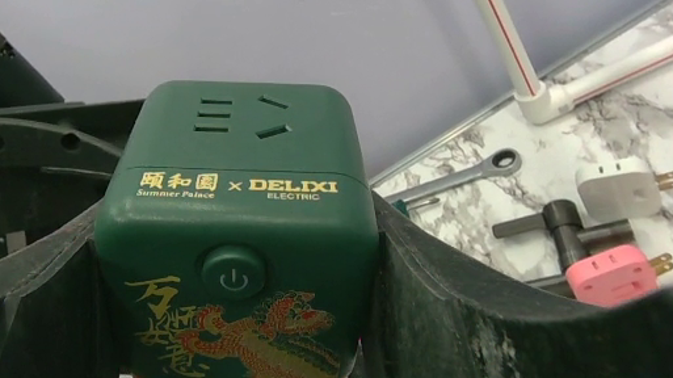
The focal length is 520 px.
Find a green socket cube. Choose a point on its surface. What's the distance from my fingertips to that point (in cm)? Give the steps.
Where the fingertips would meet: at (244, 202), depth ≈ 14.9 cm
Green socket cube: at (238, 236), depth ≈ 9.3 cm
Forward = object depth − fingertip depth = 9.3 − 14.9 = -5.6 cm
Right of the fingertips ≈ 0.1 cm
Down from the fingertips ≈ -0.1 cm
Total distance = √(forward² + right² + down²) = √((-5.6)² + 0.1² + (-0.1)²) = 5.6 cm
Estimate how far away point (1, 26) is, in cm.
57.9
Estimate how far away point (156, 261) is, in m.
0.095
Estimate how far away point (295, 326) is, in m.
0.103
